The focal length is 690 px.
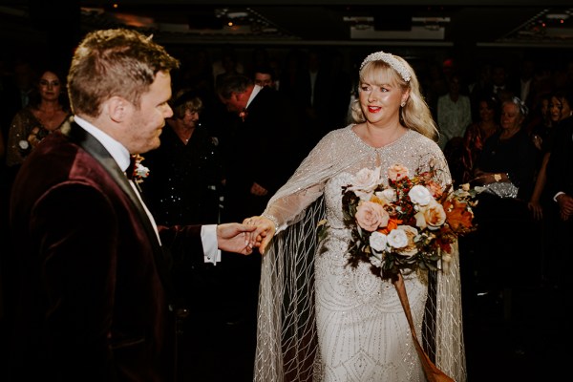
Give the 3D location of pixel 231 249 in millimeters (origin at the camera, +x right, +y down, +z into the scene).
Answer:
(-211, 226, 2654)

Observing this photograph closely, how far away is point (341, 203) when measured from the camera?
3.22 m

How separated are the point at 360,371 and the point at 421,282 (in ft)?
1.64

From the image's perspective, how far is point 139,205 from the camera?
1.74 metres

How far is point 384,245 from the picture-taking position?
2.68m

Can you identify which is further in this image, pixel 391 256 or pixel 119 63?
pixel 391 256

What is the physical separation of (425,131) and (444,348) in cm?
107

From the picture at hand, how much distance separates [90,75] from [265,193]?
4.08 m

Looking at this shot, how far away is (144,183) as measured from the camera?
5.18 m

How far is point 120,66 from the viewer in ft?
5.67

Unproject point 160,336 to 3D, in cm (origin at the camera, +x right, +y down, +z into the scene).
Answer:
(-32, 37, 175)

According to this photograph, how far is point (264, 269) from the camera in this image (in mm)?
3432

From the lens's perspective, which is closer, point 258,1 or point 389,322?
point 389,322

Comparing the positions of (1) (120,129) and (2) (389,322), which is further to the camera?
(2) (389,322)

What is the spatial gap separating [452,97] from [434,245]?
19.8 ft

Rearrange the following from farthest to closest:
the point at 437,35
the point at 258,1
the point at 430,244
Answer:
the point at 437,35 > the point at 258,1 > the point at 430,244

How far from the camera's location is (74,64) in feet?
5.75

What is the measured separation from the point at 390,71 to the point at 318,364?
1540mm

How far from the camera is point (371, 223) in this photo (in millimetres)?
2650

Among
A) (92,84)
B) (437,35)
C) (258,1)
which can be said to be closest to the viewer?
(92,84)

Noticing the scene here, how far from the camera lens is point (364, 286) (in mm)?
3195

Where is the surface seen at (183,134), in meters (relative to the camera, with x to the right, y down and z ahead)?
(-0.80, -0.44, 5.36)

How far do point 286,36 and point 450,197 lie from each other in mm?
12717
